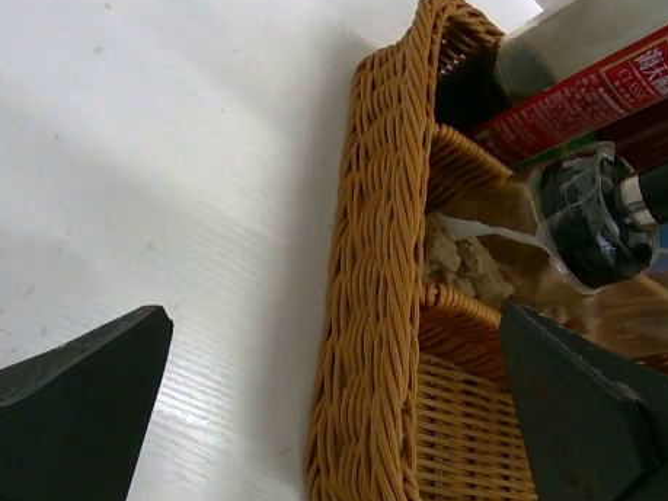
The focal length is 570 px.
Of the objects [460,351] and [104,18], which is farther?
[460,351]

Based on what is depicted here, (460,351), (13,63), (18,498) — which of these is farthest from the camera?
(460,351)

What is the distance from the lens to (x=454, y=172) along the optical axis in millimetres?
289

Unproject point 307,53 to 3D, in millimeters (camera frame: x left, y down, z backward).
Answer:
(14, -111, -320)

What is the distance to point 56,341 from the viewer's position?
19.6 centimetres

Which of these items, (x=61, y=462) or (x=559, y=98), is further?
(x=559, y=98)

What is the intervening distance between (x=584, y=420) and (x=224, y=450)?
0.16m

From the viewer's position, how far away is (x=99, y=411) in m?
0.11

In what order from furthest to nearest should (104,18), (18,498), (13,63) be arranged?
(104,18) → (13,63) → (18,498)

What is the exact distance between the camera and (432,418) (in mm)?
278

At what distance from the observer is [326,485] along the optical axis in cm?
22.4

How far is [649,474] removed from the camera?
0.244 feet

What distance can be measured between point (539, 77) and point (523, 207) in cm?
6.9

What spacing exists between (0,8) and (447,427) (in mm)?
267

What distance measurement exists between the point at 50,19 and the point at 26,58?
23mm

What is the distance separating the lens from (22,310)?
0.632 ft

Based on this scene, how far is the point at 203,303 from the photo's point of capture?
234 mm

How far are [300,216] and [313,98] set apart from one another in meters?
0.07

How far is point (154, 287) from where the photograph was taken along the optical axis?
224mm

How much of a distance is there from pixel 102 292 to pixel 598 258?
192 mm

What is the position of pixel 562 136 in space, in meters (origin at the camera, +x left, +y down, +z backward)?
(-0.115, -0.057, -0.281)

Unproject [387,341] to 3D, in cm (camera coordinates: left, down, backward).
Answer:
(-2.0, 3.4, -21.0)

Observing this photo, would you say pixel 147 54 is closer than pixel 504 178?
Yes
